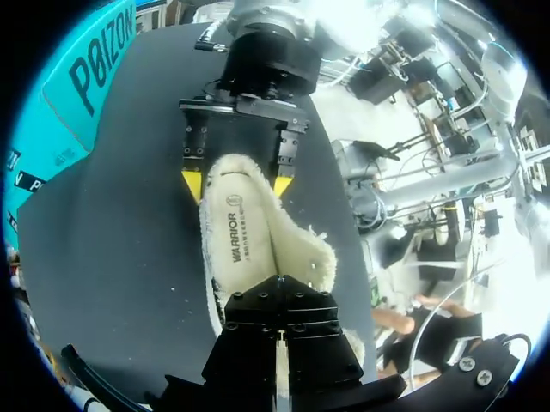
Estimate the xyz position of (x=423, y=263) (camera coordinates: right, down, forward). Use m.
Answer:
(1.391, 0.501, 1.317)

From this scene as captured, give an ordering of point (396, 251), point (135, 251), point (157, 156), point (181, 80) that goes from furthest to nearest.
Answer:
1. point (396, 251)
2. point (181, 80)
3. point (157, 156)
4. point (135, 251)

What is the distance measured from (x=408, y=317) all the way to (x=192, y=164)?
1298mm

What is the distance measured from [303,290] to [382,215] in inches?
39.47

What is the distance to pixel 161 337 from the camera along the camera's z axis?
0.472 feet

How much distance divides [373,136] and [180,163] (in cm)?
190.1

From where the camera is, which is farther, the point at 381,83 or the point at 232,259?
the point at 381,83

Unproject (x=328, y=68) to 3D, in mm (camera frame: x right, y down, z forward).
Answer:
(463, -1382, 1298)

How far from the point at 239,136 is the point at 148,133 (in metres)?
0.131

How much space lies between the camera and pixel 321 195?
0.866 feet

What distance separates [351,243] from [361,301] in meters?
0.109

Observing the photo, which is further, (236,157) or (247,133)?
(247,133)

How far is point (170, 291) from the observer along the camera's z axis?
16.4 centimetres

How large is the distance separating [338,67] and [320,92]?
37.3cm

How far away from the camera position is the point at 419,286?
1.566 m

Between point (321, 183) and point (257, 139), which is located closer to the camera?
point (257, 139)

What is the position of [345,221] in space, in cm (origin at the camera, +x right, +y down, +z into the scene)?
(10.3, 1.6, 27.5)

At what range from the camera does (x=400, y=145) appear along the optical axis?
102.5 cm

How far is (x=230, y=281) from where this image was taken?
174mm

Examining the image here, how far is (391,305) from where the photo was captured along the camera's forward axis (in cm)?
130.6

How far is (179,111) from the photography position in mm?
199

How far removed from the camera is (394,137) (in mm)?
1806

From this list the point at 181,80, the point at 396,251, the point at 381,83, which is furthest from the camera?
the point at 381,83
